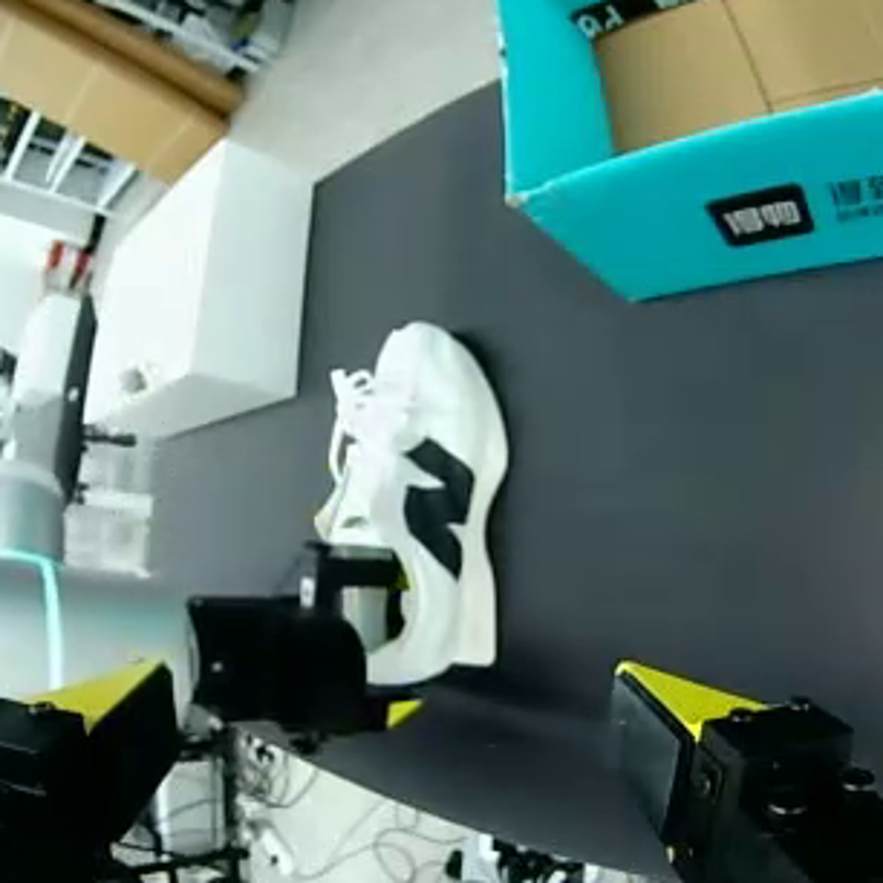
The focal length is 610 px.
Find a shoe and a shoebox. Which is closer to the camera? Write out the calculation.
Shoe: at (422, 440), depth: about 45.9 cm
Shoebox: at (812, 44), depth: about 30.5 cm
Depths: 30.5 < 45.9
Answer: shoebox
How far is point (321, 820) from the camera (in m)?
1.63
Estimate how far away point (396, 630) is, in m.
0.44
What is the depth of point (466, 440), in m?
0.46
